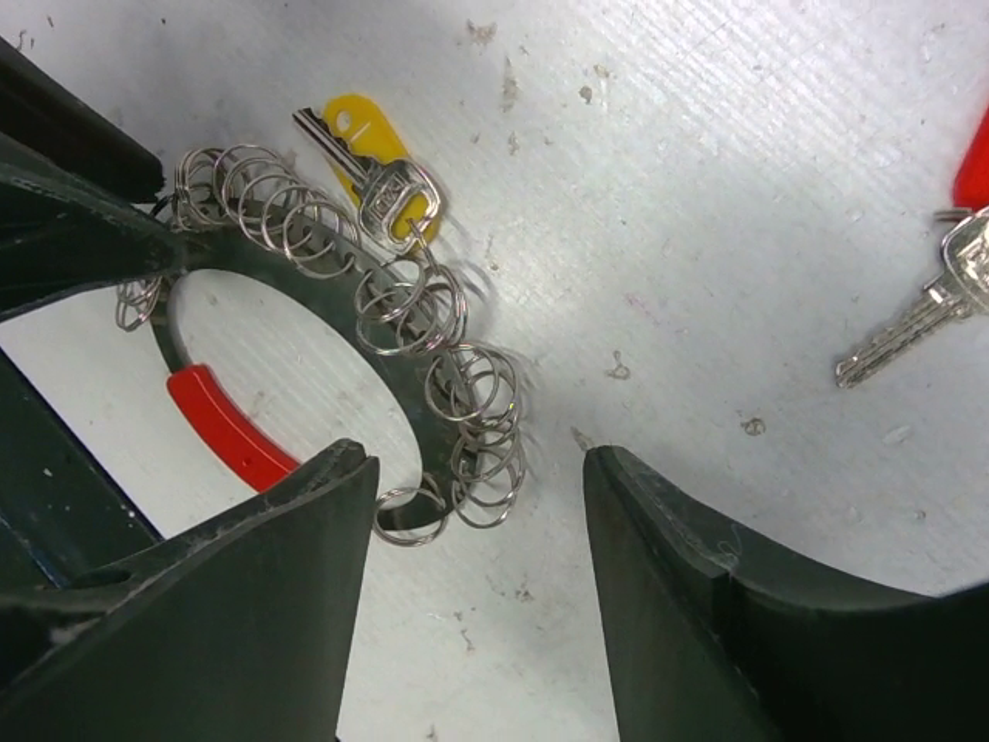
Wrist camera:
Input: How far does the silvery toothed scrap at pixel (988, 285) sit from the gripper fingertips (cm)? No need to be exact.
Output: 12
